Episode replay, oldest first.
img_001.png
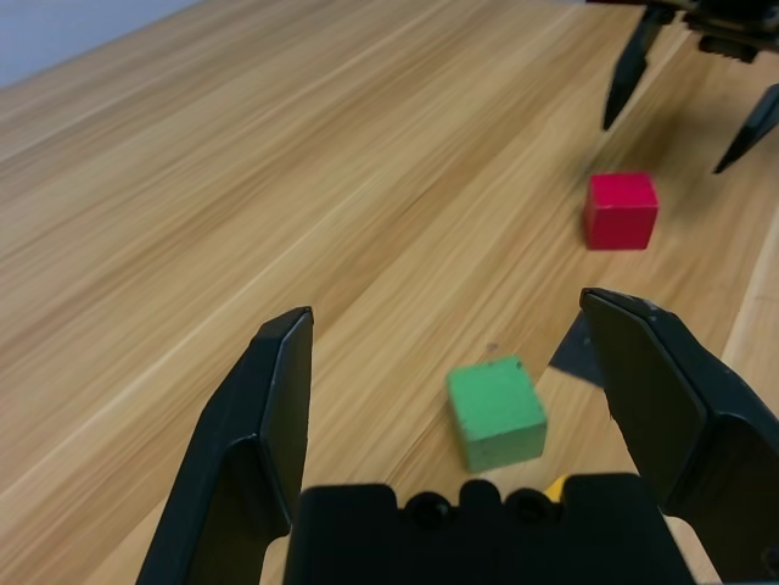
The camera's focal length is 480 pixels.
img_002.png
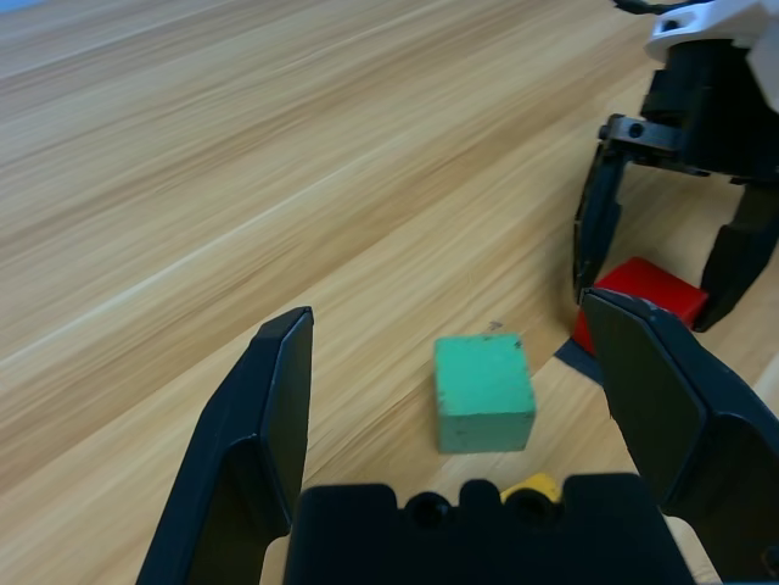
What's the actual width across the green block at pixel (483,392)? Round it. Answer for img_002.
4 cm
